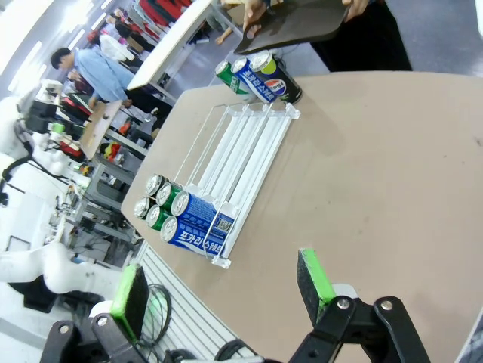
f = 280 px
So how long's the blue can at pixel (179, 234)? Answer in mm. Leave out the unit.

133

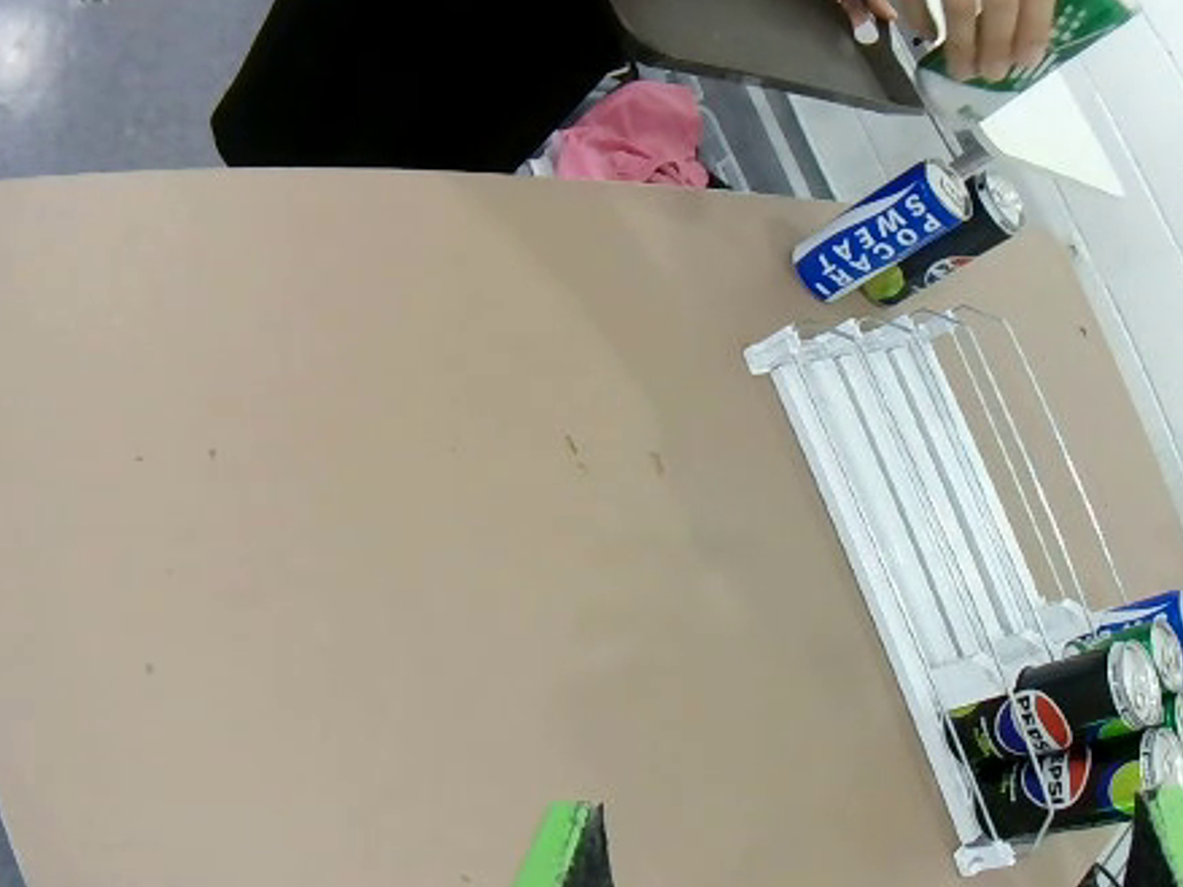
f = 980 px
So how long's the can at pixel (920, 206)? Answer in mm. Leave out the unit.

140

